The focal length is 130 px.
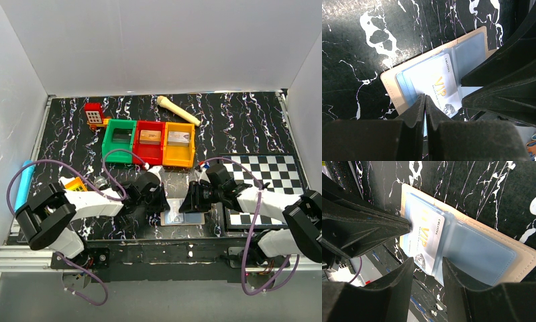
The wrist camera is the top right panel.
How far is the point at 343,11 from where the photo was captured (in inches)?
3.92

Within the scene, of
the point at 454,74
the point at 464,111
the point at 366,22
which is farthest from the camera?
the point at 464,111

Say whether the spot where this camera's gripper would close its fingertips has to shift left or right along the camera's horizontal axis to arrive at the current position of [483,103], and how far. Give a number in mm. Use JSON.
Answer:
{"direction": "right", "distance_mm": 64}

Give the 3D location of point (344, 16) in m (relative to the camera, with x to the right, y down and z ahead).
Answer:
(-0.064, -0.051, 0.101)

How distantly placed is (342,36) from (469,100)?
0.134 m

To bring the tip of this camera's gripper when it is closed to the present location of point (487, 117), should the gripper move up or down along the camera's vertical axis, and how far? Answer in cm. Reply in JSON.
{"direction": "down", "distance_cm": 5.8}

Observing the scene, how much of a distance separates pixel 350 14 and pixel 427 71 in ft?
0.287

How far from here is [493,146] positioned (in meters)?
0.030

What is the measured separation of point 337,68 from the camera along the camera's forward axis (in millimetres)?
108

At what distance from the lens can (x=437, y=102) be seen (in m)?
0.167

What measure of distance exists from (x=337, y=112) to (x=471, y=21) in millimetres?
184

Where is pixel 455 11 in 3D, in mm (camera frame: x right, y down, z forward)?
(34, -83, 154)

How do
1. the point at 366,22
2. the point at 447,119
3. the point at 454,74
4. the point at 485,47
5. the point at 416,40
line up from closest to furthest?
1. the point at 447,119
2. the point at 366,22
3. the point at 416,40
4. the point at 454,74
5. the point at 485,47

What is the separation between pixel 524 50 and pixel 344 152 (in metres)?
0.169

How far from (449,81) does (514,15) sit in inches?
6.78

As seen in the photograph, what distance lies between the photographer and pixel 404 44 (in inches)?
5.24

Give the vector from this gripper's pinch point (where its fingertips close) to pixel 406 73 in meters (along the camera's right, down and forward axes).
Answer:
(-0.019, -0.027, -0.010)

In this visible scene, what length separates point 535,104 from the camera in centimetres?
11.9

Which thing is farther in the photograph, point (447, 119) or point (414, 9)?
point (414, 9)

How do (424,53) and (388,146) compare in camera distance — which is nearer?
(388,146)

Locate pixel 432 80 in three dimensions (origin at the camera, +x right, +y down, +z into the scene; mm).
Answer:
(7, -1, 156)

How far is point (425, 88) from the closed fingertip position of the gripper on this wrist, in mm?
11

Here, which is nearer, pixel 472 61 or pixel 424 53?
pixel 424 53

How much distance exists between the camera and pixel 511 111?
139mm

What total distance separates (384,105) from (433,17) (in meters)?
0.109

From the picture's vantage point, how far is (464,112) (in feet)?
0.731

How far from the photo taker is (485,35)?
19.3 cm
